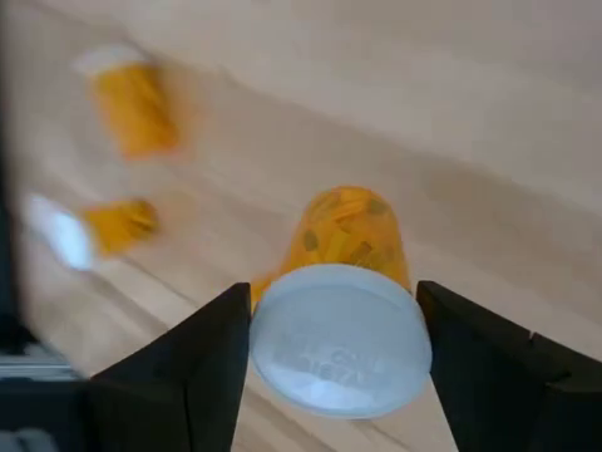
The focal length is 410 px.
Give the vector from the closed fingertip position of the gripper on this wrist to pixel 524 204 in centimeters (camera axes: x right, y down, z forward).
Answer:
(9.8, -3.0, 8.4)

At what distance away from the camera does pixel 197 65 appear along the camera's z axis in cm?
27.2

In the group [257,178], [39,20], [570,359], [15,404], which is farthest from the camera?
[39,20]

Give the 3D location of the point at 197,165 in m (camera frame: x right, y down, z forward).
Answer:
(-0.077, -0.045, 0.299)

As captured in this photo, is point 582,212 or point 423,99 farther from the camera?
point 423,99

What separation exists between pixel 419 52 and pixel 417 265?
4.43 inches

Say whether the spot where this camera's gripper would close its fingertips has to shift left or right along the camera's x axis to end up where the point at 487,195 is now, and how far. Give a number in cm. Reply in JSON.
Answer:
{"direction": "right", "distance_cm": 8.3}

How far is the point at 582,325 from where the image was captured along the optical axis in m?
0.196

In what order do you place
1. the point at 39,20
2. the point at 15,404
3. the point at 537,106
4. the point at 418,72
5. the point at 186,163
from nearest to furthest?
the point at 15,404 → the point at 537,106 → the point at 418,72 → the point at 186,163 → the point at 39,20

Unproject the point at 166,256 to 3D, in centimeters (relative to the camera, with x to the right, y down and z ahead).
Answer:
(-11.9, 2.7, 35.2)

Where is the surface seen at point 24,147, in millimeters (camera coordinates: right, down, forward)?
(-301, -85, 429)

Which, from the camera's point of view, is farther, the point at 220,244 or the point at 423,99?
the point at 220,244

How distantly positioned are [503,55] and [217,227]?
0.213m

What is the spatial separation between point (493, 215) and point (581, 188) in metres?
0.038

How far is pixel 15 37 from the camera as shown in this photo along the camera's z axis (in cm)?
37.7

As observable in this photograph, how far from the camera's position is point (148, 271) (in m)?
0.373

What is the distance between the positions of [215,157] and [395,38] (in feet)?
0.477

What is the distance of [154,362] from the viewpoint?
0.062m

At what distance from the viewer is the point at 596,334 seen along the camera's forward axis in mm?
193

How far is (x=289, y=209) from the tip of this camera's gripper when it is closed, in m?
0.162

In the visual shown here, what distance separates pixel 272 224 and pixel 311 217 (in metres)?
0.139

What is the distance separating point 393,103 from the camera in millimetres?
212

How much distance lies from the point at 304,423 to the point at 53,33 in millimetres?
391

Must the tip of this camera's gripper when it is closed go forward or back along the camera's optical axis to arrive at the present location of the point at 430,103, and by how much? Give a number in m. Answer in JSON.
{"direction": "forward", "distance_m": 0.093}

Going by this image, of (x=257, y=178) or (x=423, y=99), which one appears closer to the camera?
(x=423, y=99)

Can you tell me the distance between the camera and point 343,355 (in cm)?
9.6

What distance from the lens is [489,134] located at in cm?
19.3
